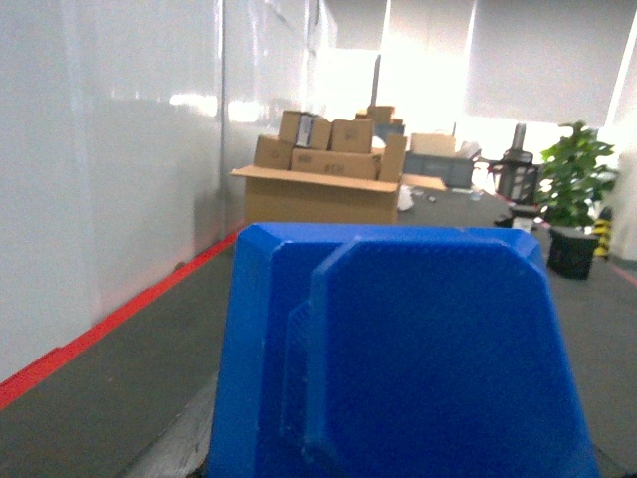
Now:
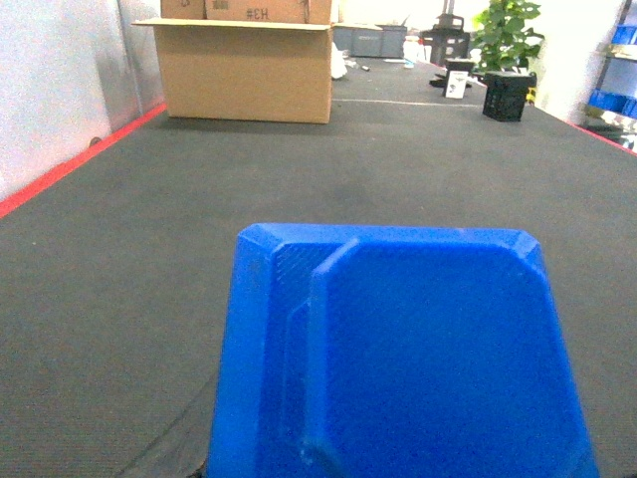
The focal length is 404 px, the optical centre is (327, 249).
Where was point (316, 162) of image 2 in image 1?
hidden
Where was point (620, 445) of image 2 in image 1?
out of view
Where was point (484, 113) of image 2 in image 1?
[547, 264]
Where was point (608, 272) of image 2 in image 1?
out of view
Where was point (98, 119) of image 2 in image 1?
[185, 245]
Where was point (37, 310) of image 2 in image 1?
[96, 459]
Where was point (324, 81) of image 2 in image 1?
hidden
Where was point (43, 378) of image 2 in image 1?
out of view
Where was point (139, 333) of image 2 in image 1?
out of view
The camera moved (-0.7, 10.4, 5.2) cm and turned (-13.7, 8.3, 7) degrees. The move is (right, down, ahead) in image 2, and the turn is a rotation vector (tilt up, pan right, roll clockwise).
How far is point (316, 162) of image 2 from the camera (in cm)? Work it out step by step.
Same point in image 1: hidden, so can't triangulate
Estimated depth ≈ 85.9 cm
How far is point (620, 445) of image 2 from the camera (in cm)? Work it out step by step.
Same point in image 1: out of view, so can't triangulate
Estimated depth ≈ 31.4 cm
